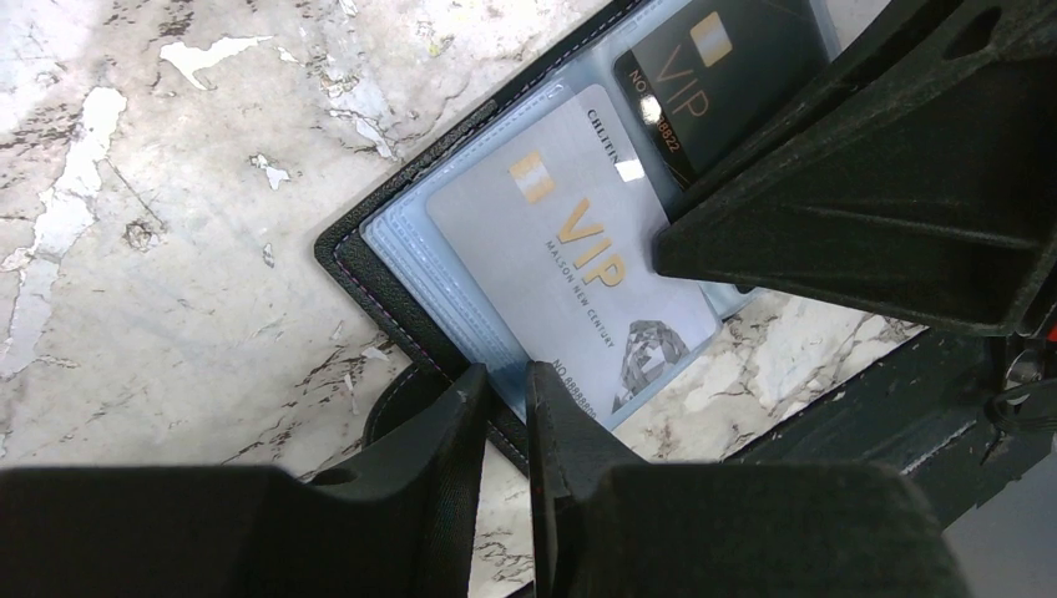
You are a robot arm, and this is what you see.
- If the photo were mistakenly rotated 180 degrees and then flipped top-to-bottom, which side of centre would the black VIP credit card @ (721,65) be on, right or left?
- left
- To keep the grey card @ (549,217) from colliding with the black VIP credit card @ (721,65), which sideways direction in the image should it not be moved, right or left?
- right
